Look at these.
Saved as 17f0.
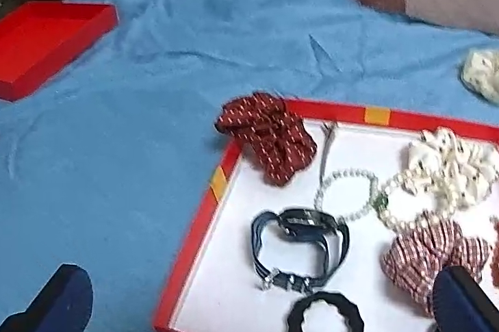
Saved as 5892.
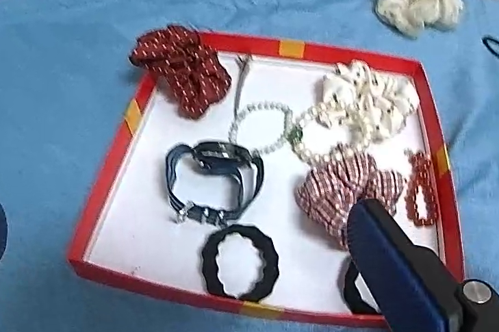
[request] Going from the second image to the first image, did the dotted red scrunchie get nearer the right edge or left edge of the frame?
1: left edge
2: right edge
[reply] 2
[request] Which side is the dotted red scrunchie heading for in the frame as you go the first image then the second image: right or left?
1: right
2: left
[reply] 2
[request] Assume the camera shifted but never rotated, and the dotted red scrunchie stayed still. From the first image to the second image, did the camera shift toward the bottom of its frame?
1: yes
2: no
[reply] 1
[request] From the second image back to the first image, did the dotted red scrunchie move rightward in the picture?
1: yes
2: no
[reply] 1
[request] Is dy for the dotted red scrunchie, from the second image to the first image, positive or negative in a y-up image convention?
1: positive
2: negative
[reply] 2
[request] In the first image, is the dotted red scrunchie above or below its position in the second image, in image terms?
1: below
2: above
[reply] 1
